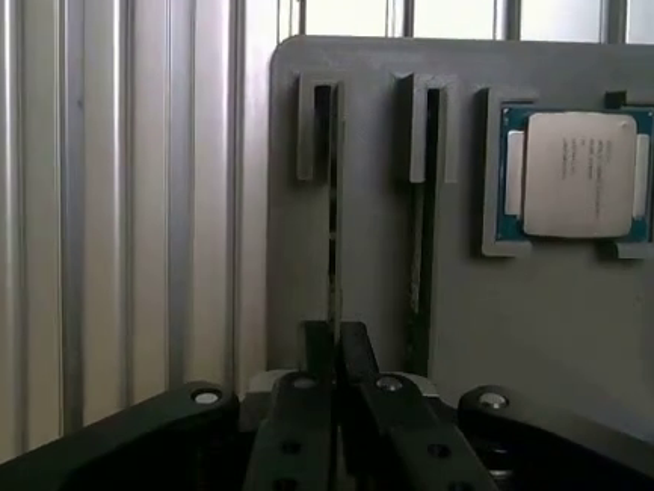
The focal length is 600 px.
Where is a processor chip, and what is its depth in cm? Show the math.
Position in the image: (579, 151)
Endpoints: (577, 238), (581, 112)
Apparent size = √((581 - 577)² + (238 - 112)²) = 126 px
Physical size ≈ 4.2 cm
Distance from the camera = focal length · physical size / apparent size = 600 · 4.2 / 126 = 20.0 cm
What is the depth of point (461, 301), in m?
0.215
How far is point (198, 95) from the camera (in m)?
0.218
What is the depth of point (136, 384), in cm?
22.2
